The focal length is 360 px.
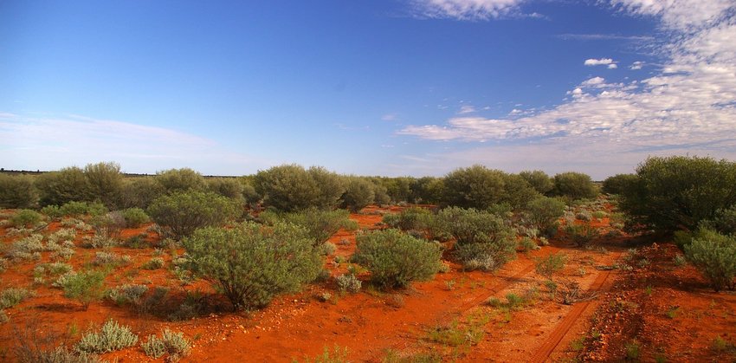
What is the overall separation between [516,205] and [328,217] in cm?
1519

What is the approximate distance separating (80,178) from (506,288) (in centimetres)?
2396

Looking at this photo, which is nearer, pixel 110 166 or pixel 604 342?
pixel 604 342

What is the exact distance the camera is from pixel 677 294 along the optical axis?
852 cm

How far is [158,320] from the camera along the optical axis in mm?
6406

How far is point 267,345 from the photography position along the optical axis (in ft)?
19.3

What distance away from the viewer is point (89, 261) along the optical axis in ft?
32.8

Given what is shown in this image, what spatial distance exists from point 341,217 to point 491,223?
543cm

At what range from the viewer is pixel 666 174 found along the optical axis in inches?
592

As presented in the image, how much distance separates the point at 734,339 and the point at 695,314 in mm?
1292

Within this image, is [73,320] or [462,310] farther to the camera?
[462,310]

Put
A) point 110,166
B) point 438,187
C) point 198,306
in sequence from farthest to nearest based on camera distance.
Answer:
point 438,187 → point 110,166 → point 198,306

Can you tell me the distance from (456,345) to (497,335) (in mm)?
958

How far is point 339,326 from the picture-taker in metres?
6.93

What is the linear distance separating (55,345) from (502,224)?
11.7 m

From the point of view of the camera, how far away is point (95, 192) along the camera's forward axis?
2166cm

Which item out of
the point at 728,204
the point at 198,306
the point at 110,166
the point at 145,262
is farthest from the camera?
the point at 110,166

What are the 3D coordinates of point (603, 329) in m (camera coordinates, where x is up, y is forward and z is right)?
(-2.72, 6.68, 4.34)

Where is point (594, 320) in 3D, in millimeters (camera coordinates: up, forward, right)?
(-2768, 7254, 4524)

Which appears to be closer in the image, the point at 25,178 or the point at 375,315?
the point at 375,315

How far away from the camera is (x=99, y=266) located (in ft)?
31.6

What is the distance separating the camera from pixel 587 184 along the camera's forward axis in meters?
37.8

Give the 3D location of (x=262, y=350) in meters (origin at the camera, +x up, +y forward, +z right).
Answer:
(-2.65, 5.70, -1.65)
